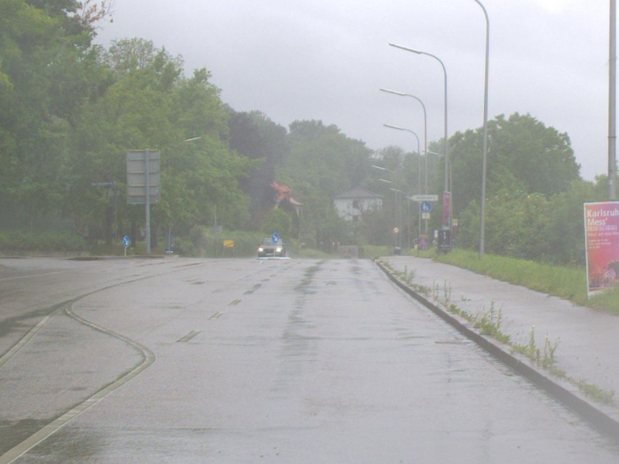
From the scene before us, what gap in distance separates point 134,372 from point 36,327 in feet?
27.6

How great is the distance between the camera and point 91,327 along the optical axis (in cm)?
2851

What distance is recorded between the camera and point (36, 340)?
25.4 m

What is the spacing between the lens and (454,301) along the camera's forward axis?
35.5m

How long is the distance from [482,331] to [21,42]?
26.2 meters

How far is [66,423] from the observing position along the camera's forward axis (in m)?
15.4

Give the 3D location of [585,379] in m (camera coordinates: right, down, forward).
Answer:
(2.46, 1.31, 18.61)

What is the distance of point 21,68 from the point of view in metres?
51.5

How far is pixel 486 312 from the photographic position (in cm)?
3154

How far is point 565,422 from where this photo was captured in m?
15.9

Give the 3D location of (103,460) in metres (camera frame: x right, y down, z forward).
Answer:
(-1.32, 1.45, 13.33)

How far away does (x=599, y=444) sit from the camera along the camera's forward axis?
566 inches

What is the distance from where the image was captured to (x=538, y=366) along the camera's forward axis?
21.2 m

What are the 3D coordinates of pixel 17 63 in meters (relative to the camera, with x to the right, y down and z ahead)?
(-7.21, -4.13, 51.69)

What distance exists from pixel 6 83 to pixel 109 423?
36.5 meters
